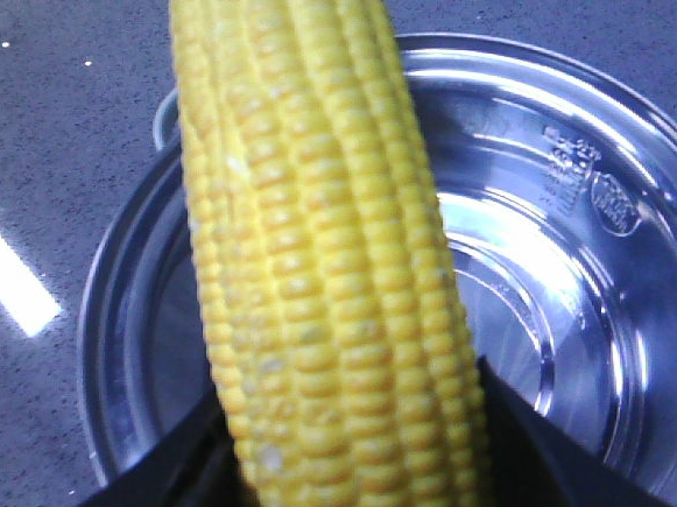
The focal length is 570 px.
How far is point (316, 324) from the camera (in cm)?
9.0
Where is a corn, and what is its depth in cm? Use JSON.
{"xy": [337, 337], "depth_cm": 9.0}
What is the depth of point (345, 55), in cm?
10.0
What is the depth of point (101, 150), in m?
0.433
